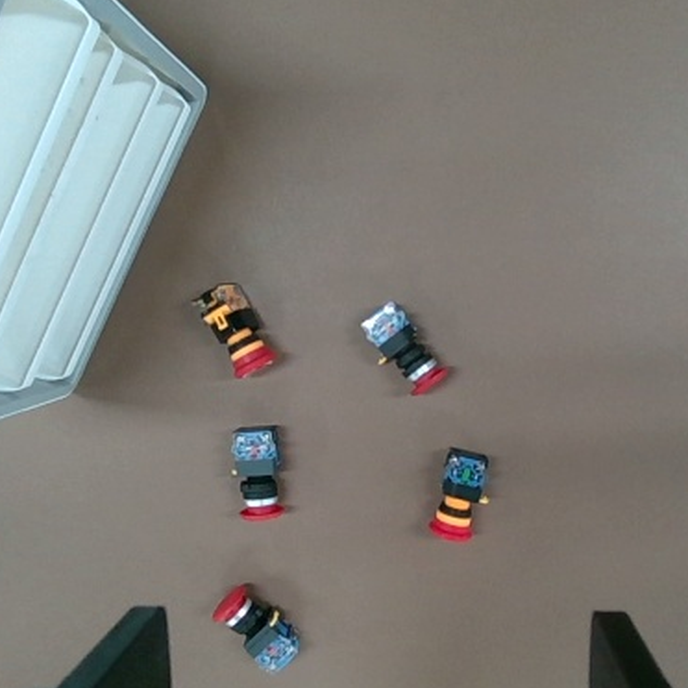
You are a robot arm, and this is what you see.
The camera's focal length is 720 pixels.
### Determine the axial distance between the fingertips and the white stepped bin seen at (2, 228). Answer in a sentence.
The forward offset of the white stepped bin seen at (2, 228) from the gripper's fingertips along the gripper's axis is 24.0 centimeters.

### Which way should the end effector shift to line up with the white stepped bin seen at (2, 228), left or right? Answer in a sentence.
The side of the gripper that the white stepped bin seen at (2, 228) is on is the left.

